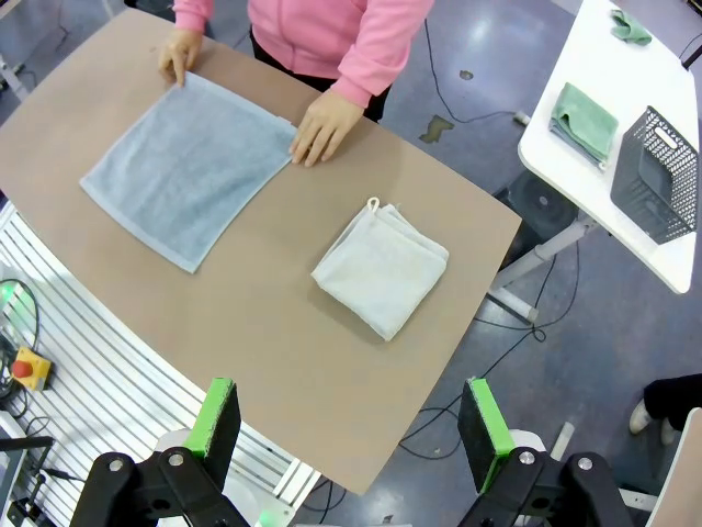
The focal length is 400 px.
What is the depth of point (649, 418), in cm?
145.2
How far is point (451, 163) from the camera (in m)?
1.804
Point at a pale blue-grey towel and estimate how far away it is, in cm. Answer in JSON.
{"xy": [187, 165], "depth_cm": 70.4}
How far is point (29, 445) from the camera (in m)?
0.517
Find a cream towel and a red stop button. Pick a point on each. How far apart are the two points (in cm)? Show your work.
Cream towel: at (382, 267), depth ≈ 65.2 cm
Red stop button: at (25, 368), depth ≈ 60.1 cm
Offset across the image ≈ 75.0 cm
Depth offset = 65.2 - 60.1 = 5.1 cm
Straight-line distance = √(offset across the image² + depth offset²) = √(75.0² + 5.1²) = 75.2 cm
